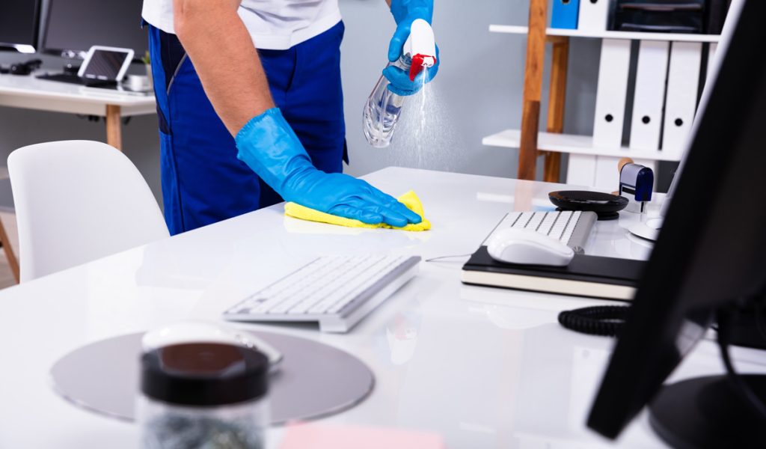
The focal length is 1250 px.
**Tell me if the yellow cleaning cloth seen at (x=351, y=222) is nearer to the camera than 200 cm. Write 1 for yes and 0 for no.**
1

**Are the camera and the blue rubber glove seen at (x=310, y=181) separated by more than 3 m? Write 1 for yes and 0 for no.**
0

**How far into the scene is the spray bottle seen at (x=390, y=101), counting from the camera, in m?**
The depth is 2.148 m.

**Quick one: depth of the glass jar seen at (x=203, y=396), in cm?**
83.9 cm or so.

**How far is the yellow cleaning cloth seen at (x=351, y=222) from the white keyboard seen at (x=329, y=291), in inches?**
Approximately 15.5 in.

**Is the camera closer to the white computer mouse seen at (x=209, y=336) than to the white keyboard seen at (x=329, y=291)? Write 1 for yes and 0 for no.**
1

